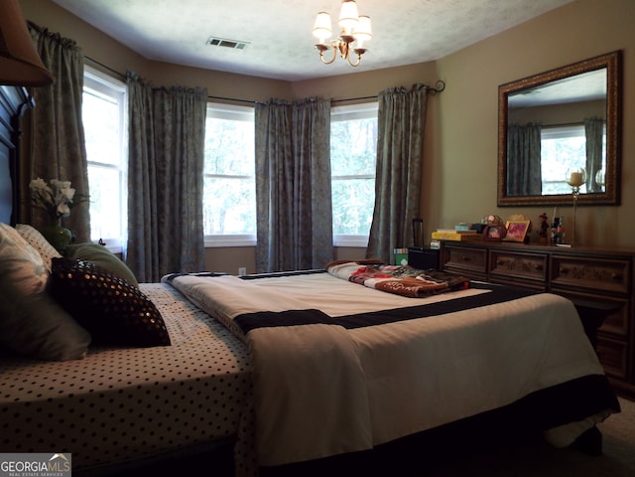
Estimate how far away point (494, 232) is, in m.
3.297
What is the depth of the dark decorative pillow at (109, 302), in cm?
117.4
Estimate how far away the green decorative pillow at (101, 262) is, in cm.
180.7
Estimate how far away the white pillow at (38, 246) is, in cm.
165.5
